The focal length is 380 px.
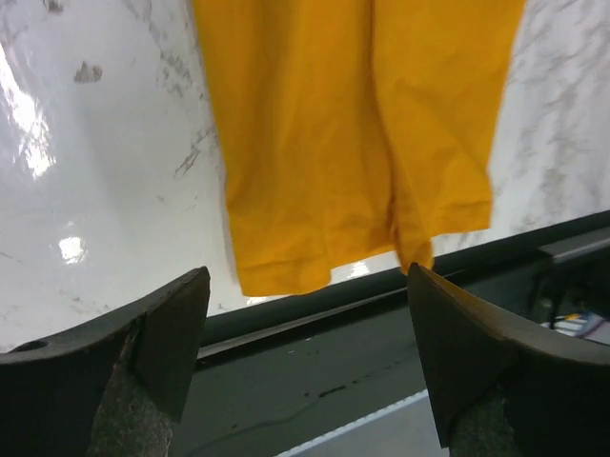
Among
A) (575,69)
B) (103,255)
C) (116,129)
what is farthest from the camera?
(575,69)

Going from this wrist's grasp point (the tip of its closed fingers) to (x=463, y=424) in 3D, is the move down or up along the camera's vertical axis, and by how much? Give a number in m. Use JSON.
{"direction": "down", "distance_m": 0.032}

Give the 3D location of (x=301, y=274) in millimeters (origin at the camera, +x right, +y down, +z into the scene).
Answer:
(-5, 26, 219)

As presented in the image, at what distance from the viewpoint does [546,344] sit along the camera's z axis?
7.4 cm

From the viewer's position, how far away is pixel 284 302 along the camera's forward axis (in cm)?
25.2

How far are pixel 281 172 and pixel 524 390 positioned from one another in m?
0.149

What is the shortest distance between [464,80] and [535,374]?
20.8cm

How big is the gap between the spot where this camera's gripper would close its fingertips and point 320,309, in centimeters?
12.8

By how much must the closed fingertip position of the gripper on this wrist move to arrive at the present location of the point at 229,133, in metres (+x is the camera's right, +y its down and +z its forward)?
(-0.037, -0.064, 0.029)

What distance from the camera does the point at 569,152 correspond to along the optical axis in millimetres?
315

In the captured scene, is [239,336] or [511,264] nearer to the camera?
[239,336]

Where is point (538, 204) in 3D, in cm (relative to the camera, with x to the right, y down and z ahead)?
(20.2, -2.3, 32.7)

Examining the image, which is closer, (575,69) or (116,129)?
(116,129)

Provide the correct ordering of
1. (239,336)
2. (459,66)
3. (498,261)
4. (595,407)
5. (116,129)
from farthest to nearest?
(498,261) → (239,336) → (459,66) → (116,129) → (595,407)

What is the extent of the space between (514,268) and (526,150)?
4.66 inches

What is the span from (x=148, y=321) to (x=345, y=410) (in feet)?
0.899

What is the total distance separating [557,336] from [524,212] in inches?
10.95

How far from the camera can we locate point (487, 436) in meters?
0.084

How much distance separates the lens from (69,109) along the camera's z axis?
0.154m

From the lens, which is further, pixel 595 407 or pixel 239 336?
pixel 239 336

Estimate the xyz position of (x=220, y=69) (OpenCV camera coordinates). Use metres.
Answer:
(-0.040, -0.072, 0.167)

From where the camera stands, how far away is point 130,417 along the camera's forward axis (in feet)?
0.282

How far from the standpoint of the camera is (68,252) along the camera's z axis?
17.8cm

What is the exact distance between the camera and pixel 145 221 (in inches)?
7.37

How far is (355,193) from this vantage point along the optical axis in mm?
229

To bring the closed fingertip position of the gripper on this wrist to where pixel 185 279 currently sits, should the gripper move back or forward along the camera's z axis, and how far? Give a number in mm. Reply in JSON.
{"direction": "back", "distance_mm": 22}
